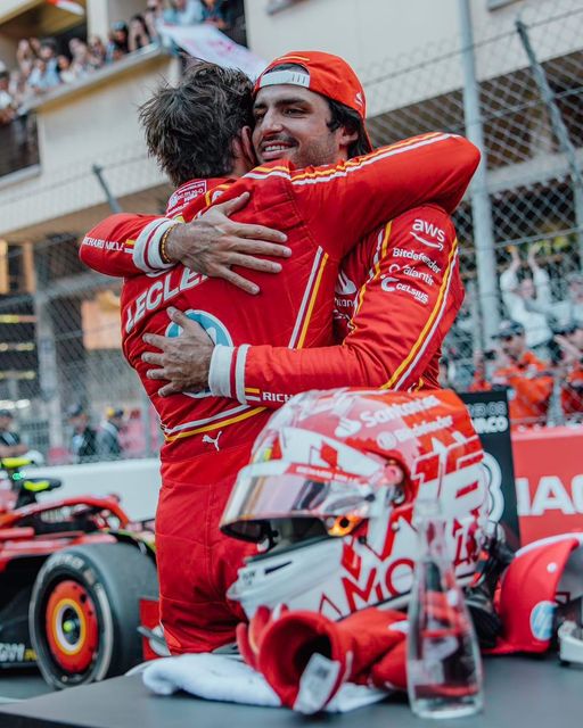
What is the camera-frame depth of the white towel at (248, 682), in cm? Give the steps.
Edges: (143, 668), (383, 696)
Real size across the line of sight ≈ 33.2 cm
Size in the image = sqrt((383 - 143)^2 + (696 - 668)^2) = 242 px
Focal length ≈ 1050 px
Depth = focal length * real size / size in the image = 1050 * 33.2 / 242 = 144.0 cm
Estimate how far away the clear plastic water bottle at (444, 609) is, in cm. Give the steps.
Edges: (436, 501), (447, 718)
Real size across the line of sight ≈ 26.3 cm
Size in the image = sqrt((447 - 436)^2 + (718 - 501)^2) = 217 px
Depth = focal length * real size / size in the image = 1050 * 26.3 / 217 = 127.3 cm
